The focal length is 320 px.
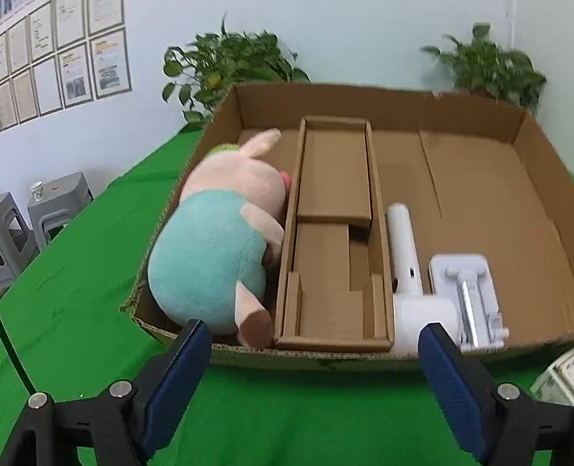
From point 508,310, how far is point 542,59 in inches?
39.42

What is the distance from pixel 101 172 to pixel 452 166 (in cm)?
169.4

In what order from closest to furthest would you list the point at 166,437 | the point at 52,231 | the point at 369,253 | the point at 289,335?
the point at 166,437, the point at 289,335, the point at 369,253, the point at 52,231

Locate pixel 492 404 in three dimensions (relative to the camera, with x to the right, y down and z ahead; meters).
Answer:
(0.052, 0.045, 0.060)

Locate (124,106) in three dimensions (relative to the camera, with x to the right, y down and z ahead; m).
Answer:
(-0.788, -0.599, 1.296)

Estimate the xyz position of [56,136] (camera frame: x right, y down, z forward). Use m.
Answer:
(-1.362, -0.553, 1.442)

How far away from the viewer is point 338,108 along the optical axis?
41.8 centimetres

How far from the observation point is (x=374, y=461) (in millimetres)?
174

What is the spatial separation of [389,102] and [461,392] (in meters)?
0.410

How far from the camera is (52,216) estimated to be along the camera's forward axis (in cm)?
116.2

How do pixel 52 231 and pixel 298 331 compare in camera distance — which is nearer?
pixel 298 331

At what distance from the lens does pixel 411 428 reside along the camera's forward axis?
0.189 m

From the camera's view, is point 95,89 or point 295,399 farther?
point 95,89

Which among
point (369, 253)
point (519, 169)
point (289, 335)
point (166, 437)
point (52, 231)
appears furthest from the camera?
point (52, 231)

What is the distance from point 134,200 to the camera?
51.4 cm

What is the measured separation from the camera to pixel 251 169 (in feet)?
0.861

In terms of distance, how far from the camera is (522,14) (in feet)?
2.328

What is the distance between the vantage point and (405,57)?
1.014 metres

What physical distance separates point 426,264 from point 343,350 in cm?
14.4

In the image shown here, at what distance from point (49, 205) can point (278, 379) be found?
141.5 centimetres

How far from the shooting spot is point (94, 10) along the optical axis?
40.62 inches

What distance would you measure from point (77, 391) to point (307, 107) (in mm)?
441

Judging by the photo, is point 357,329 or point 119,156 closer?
point 357,329
